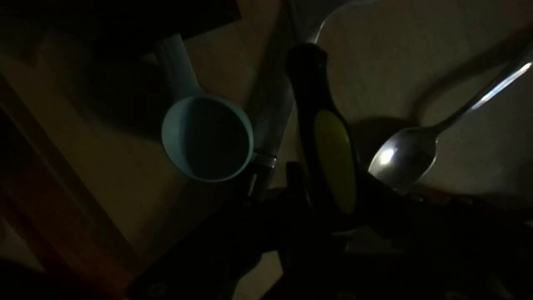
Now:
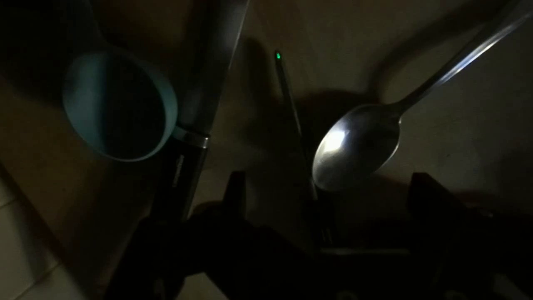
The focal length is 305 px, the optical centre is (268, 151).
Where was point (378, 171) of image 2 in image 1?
[420, 180]
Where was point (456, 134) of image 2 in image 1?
[482, 149]
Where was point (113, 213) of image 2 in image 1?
[185, 223]
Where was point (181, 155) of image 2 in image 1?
[254, 173]
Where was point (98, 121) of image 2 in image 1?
[186, 150]
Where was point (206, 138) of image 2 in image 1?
[274, 159]
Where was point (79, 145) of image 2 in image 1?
[157, 167]
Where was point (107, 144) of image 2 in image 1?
[194, 168]
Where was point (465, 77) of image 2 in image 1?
[493, 106]
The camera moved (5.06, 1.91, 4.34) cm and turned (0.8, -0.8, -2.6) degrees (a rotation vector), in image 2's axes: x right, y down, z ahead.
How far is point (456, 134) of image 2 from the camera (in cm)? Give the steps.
In image 1: (482, 149)
Lens distortion: small
Corrected for the turn = (482, 149) rotated by (-0.8, 0.8, 2.6) degrees = (488, 163)
Shift in x = 488 - 456 = 32 px
Pixels from centre = 488 - 268 = 220 px
Depth = (focal length · move right - pixels from centre · move ahead) / shift = (305 · 5.06 - 220 · 4.34) / 32 = (1543.3 - 954.8) / 32 = 588.5 / 32 = 18.4 cm
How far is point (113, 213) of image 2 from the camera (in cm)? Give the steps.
In image 1: (185, 223)
Lens distortion: small
Corrected for the turn = (185, 223) rotated by (-0.8, 0.8, 2.6) degrees = (186, 223)
Shift in x = 186 - 113 = 73 px
Pixels from centre = 186 - 268 = -82 px
Depth = (focal length · move right - pixels from centre · move ahead) / shift = (305 · 5.06 - (-82) · 4.34) / 73 = (1543.3 - (-355.88)) / 73 = 1899.18 / 73 = 26.0 cm
